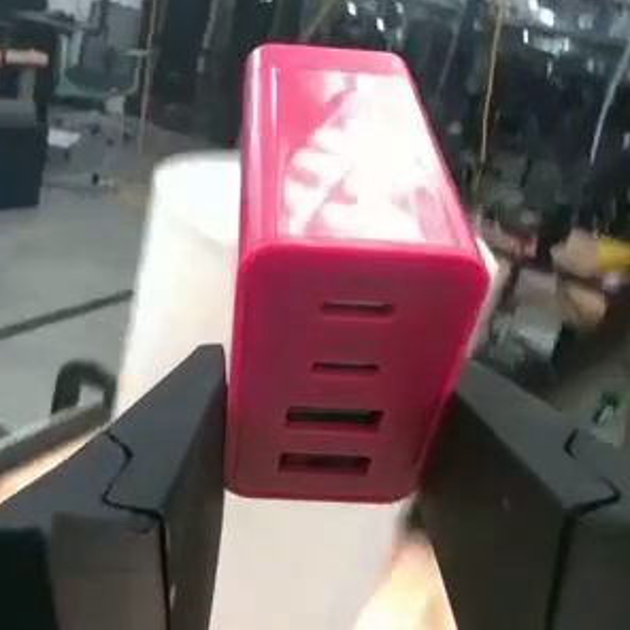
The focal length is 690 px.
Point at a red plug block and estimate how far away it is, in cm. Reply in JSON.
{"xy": [362, 275], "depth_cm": 7.3}
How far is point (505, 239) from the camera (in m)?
2.02
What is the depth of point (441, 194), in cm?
7.9
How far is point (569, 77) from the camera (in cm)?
401.0
